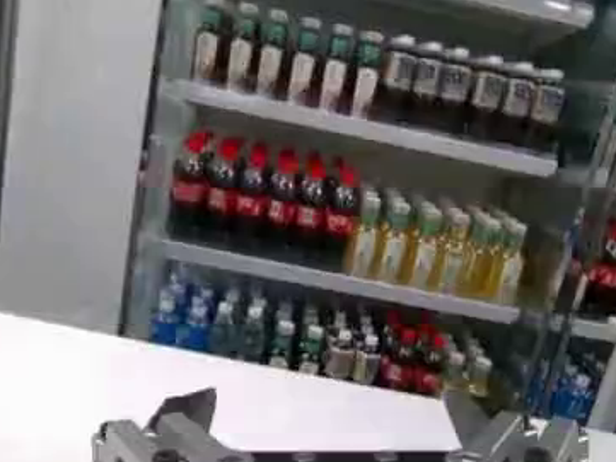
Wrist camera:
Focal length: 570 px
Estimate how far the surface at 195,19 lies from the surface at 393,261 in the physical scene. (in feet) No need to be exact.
2 feet
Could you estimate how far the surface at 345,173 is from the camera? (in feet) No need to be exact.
4 feet
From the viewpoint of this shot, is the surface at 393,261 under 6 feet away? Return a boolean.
True
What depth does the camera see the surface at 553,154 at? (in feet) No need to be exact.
4 feet
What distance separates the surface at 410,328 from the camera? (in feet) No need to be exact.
5 feet
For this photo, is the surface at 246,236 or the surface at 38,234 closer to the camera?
The surface at 246,236
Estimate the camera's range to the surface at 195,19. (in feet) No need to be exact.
4 feet
